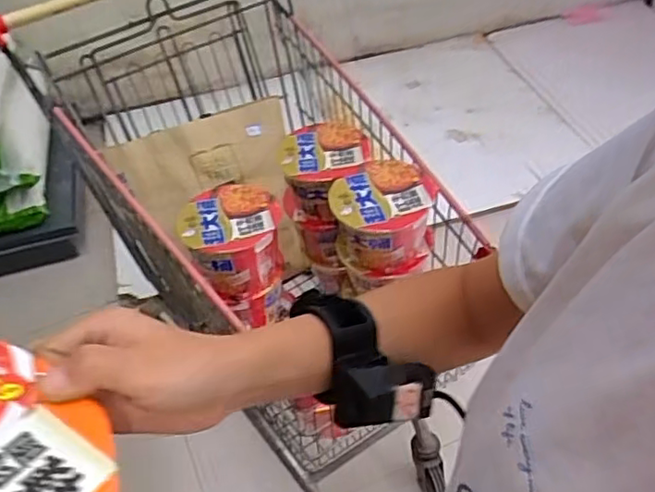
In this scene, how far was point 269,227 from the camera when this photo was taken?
0.851m

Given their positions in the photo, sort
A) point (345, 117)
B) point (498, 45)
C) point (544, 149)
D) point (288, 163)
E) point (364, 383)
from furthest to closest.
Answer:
1. point (498, 45)
2. point (544, 149)
3. point (345, 117)
4. point (288, 163)
5. point (364, 383)

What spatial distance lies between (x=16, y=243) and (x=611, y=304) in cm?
189.0

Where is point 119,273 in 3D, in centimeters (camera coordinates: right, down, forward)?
(-60.2, 7.9, 177.5)

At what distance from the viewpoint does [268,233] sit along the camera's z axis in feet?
2.753

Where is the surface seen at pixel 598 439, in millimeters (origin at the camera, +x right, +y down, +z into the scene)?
(104, 75, 236)

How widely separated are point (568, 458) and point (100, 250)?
1.768m

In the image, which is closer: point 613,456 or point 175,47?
point 613,456

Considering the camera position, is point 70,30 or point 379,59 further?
point 379,59

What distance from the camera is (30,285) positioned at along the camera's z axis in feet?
5.483

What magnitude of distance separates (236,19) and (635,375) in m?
1.023

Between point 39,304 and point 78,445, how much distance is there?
1.547m

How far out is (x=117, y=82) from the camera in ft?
3.545

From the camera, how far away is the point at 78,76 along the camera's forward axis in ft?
3.466

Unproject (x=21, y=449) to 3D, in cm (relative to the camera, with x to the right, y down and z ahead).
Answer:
(-12.7, 8.5, 25.5)

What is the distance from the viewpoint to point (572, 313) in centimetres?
27.8

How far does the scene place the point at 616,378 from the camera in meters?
0.236

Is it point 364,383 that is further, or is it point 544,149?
point 544,149

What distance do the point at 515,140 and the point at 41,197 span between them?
148.1cm

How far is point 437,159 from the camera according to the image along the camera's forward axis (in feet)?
6.453

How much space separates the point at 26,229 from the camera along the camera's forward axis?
1.791 metres

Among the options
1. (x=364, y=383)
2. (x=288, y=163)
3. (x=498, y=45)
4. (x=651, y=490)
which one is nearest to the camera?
(x=651, y=490)

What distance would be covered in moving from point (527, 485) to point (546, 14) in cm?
252.2
